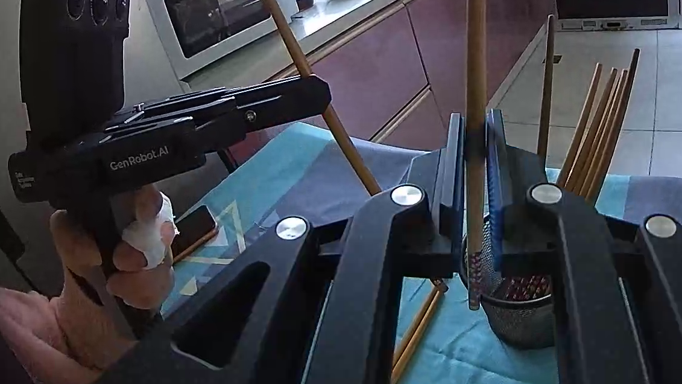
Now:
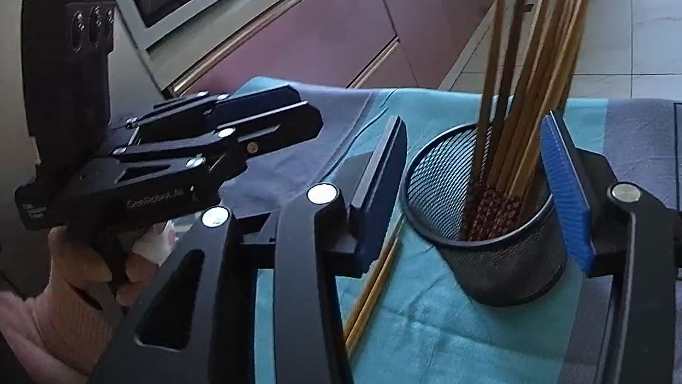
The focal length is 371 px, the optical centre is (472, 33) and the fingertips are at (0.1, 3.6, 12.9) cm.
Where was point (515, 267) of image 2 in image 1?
[543, 320]
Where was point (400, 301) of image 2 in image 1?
[440, 341]
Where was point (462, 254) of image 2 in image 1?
[499, 308]
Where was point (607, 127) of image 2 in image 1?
[628, 201]
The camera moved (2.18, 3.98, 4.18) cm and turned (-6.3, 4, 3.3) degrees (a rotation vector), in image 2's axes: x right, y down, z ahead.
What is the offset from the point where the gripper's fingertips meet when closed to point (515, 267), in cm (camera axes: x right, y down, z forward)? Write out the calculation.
In image 1: (543, 320)
Lens distortion: too large to triangulate
Estimated depth ≈ 16.8 cm
Right of the camera ≈ 2.3 cm
Down from the camera ≈ 12.4 cm
Offset = (right, down, depth) − fingertips = (2.3, 12.4, 16.8) − (0.1, 3.6, 12.9) = (2.2, 8.8, 3.9) cm
Between the fingers? no
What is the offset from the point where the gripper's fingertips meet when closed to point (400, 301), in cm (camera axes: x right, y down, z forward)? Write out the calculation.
In image 1: (440, 341)
Lens distortion: too large to triangulate
Estimated depth ≈ 20.7 cm
Right of the camera ≈ -5.1 cm
Down from the camera ≈ 18.8 cm
Offset = (right, down, depth) − fingertips = (-5.1, 18.8, 20.7) − (0.1, 3.6, 12.9) = (-5.2, 15.2, 7.8) cm
Between the fingers? no
